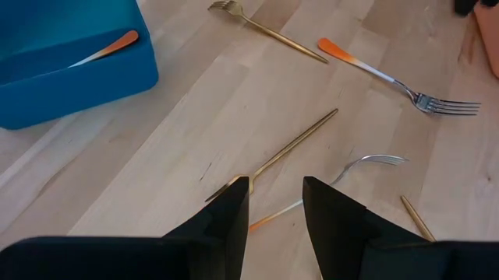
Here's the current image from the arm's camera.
Question: If someone viewed this photo upside down, would the orange-handled utensil @ column 129, row 38 look lower than the gold utensil @ column 309, row 131 to them?
Answer: yes

Question: Sideways bump of the orange-handled utensil @ column 129, row 38 with the gripper: trailing edge is left or right, camera view?
Answer: right

Question: If the two objects switched spots, which would shift right in the camera's view, the gold utensil @ column 309, row 131 or the orange-handled utensil @ column 129, row 38?
Answer: the orange-handled utensil

Question: Using the usual image convention with the origin at the top-left corner, which has a smaller row index: the orange-handled utensil @ column 129, row 38 or the gold utensil @ column 309, row 131?
Answer: the orange-handled utensil

